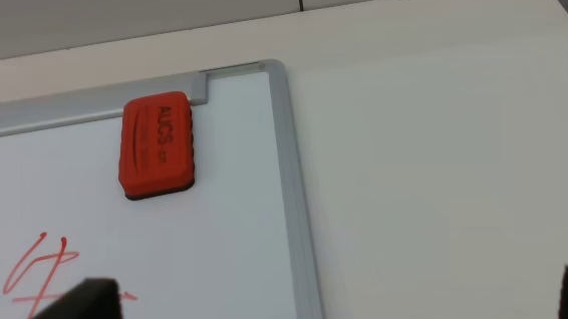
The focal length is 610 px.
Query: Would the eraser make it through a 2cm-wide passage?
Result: No.
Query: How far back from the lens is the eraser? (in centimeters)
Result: 50.9cm.
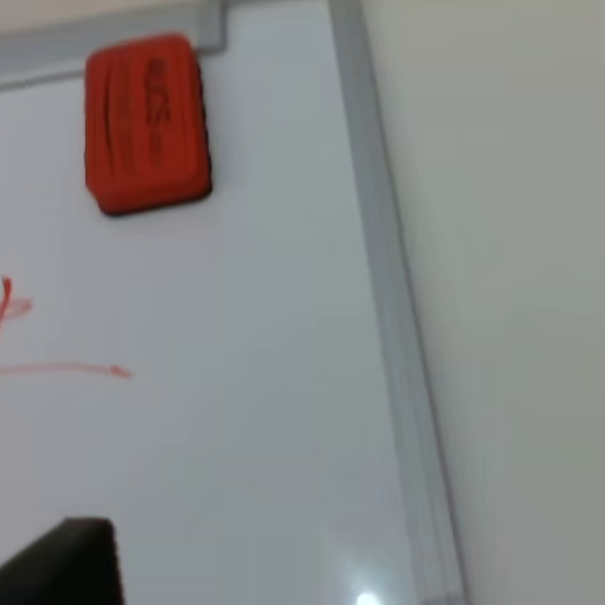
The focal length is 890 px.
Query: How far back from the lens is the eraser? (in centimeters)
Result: 44.6cm.
